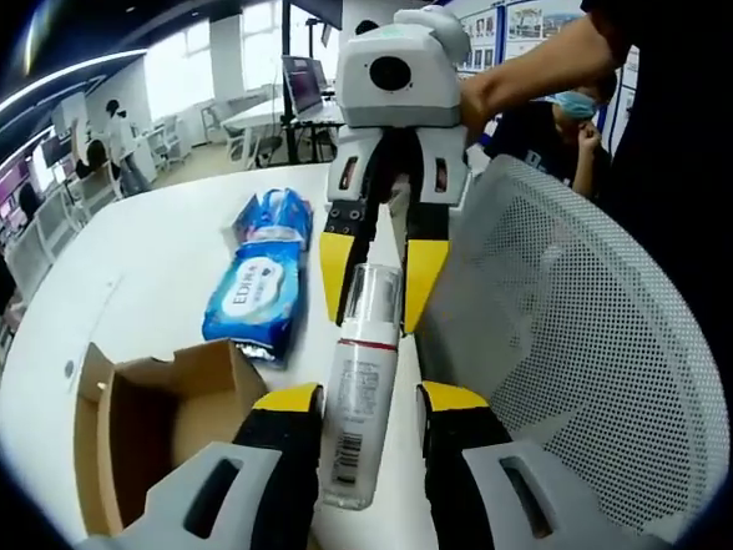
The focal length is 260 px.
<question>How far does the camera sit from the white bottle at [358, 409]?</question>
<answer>9.6 centimetres</answer>
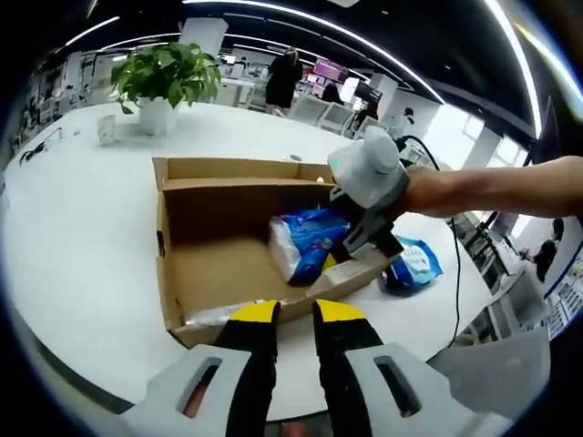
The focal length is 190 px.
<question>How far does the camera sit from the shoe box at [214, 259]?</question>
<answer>23.7 centimetres</answer>
